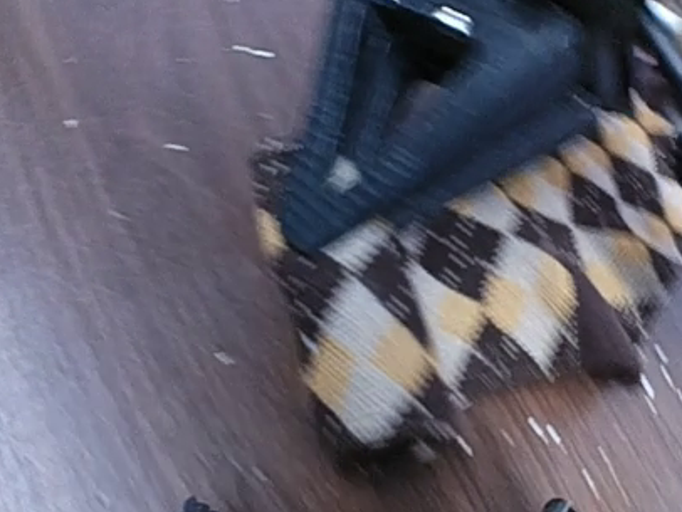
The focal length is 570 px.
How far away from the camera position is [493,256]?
0.157 metres

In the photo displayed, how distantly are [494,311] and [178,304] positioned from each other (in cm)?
8.2

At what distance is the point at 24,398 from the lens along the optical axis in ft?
0.379

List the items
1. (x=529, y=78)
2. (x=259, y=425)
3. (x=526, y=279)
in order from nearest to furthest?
(x=529, y=78) → (x=259, y=425) → (x=526, y=279)

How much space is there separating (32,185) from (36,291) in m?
0.032

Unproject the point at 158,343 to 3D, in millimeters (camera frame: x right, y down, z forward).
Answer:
(-44, 21, 131)

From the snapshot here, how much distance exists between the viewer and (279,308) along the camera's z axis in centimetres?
14.4

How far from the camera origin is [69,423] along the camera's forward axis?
0.381 ft

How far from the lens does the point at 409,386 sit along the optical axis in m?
0.110

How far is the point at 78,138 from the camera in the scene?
152 mm

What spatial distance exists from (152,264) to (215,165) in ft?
0.119

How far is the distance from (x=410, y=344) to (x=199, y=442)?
53mm

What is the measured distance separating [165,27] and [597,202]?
0.540ft

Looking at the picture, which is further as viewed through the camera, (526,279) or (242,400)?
(526,279)

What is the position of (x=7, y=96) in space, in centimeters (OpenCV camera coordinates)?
(-10.5, -4.8, 15.3)

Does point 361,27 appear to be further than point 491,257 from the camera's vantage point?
No

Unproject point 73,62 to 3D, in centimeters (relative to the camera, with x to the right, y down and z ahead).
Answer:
(-8.8, -6.2, 16.5)

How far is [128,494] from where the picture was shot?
112 millimetres

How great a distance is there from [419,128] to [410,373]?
51mm

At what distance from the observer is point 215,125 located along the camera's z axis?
0.548ft

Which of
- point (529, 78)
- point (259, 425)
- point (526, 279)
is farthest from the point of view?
point (526, 279)

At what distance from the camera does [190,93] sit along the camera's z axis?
17.1 centimetres

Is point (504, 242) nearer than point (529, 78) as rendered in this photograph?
No
